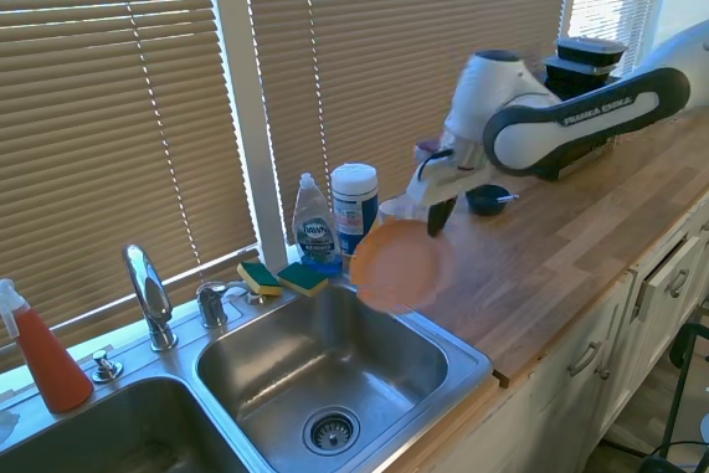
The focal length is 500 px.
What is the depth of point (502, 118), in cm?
68.4
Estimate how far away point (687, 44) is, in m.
0.62
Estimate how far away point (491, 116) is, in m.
0.77
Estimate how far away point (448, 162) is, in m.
0.82
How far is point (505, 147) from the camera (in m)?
0.68
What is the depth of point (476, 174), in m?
0.90
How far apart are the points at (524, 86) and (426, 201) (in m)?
0.23
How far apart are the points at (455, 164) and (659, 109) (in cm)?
31.2
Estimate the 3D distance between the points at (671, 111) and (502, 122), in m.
0.21
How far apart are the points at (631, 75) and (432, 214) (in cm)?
40.8
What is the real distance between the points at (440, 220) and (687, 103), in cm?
43.6
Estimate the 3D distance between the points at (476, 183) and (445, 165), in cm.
13.3
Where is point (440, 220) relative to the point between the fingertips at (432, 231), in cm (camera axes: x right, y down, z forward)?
1.1, -2.1, -3.4
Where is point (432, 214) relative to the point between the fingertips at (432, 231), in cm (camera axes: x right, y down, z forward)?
-0.2, -3.3, -3.3
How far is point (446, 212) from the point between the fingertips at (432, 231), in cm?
5.3
